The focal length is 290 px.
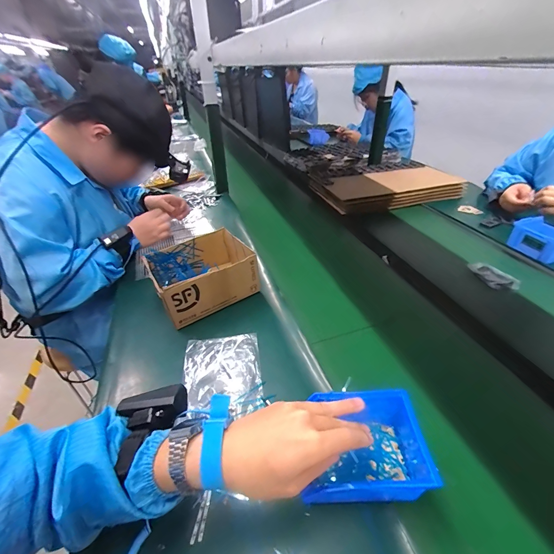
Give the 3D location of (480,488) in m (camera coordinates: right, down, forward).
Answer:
(0.290, 0.301, 0.415)

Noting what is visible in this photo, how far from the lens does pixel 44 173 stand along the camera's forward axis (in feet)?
2.09

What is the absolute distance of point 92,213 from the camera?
725 millimetres

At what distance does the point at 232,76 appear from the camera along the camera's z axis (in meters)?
2.00

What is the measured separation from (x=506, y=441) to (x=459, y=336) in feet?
0.54

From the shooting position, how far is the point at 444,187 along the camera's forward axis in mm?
1010

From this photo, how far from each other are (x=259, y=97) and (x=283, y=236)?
3.879ft

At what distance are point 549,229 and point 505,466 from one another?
2.012 ft

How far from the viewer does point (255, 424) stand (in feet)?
0.92

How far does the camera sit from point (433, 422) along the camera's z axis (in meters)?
0.48

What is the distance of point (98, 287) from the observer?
0.65 metres

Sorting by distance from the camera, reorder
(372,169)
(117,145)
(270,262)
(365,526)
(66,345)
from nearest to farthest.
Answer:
(365,526) < (117,145) < (66,345) < (270,262) < (372,169)

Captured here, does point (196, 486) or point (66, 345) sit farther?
point (66, 345)

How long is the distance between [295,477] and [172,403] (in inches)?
5.73

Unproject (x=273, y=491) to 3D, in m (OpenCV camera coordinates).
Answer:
(-0.003, 0.187, 0.255)

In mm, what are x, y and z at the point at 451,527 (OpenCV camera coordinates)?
(239, 344, 401)

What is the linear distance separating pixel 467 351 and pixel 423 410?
12.6 cm

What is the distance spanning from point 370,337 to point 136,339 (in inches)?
18.35

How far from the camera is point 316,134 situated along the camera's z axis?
6.087 feet

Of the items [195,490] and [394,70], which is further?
[394,70]

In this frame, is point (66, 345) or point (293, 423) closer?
point (293, 423)

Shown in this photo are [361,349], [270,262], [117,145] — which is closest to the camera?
[361,349]

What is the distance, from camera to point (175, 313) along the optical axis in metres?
0.56
